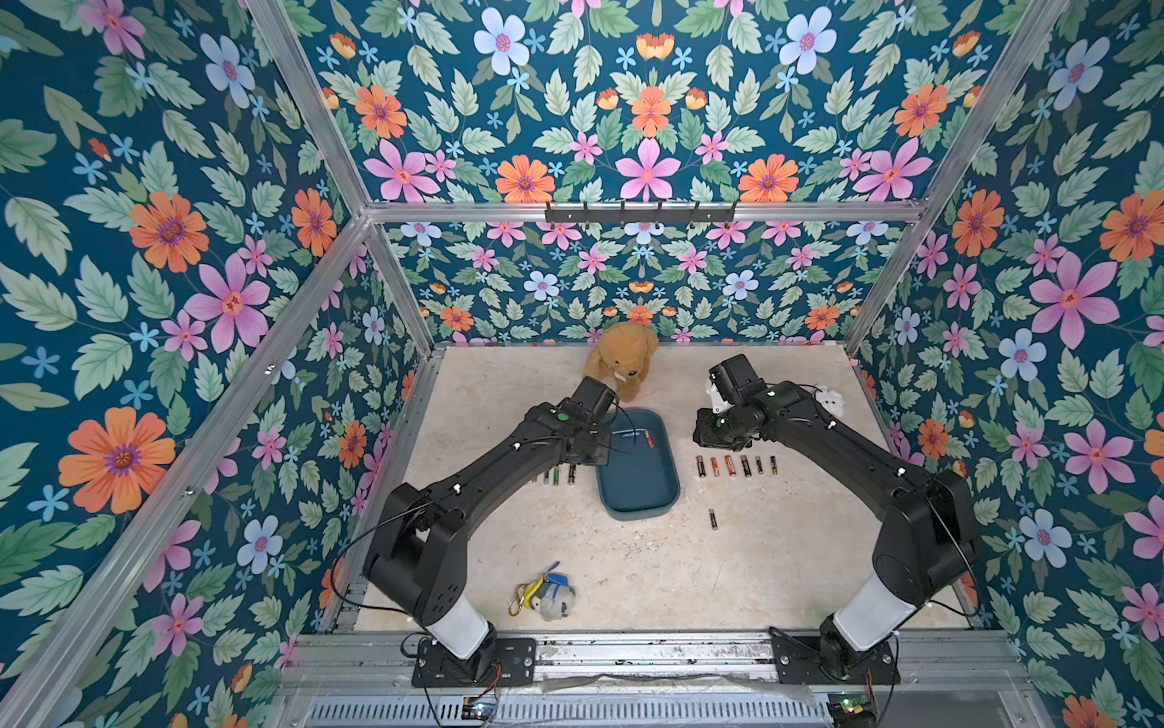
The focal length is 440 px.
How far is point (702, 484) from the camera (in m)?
0.97
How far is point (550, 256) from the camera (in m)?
1.06
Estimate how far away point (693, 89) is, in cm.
78.4
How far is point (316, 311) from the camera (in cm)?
84.6
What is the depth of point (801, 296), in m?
1.15
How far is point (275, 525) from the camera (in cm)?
74.7
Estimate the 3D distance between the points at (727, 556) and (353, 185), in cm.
105.1
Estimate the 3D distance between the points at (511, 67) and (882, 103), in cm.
66.3
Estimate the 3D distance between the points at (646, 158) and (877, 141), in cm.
44.5
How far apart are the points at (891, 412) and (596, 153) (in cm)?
91.8
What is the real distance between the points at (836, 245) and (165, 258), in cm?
119.5
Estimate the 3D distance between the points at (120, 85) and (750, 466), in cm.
112.5
